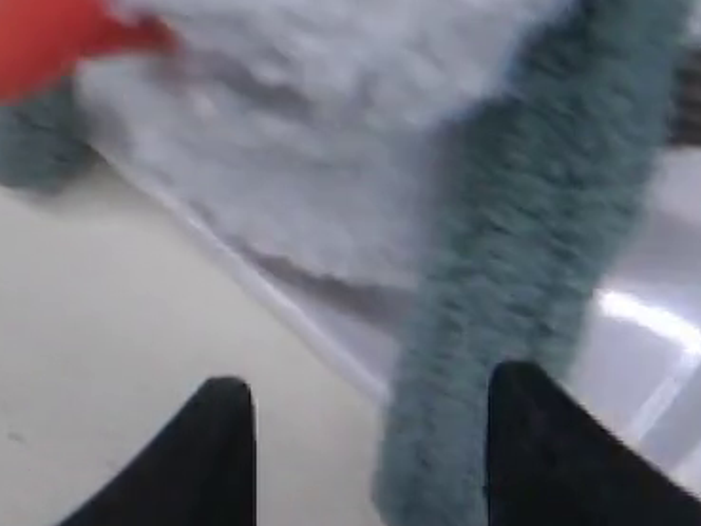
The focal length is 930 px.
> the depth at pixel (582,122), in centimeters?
15.5 cm
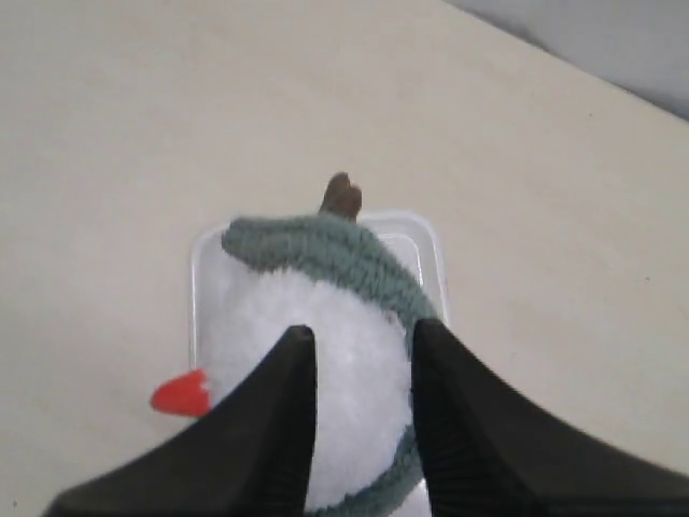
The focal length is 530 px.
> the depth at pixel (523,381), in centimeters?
40.8 cm
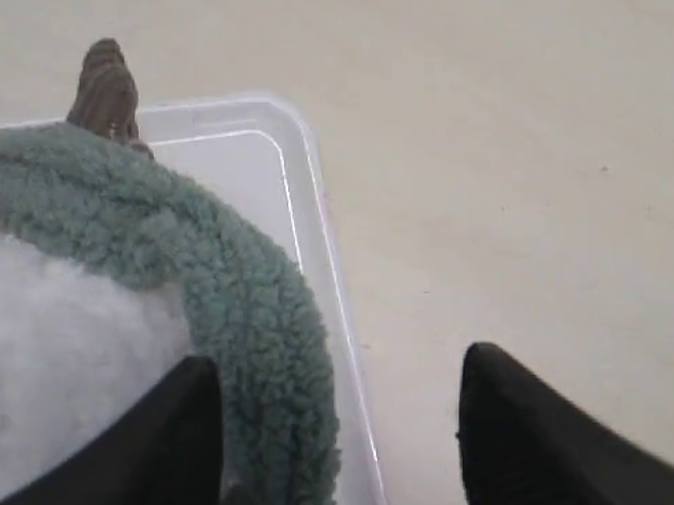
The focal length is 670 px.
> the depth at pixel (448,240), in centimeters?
37.8 cm
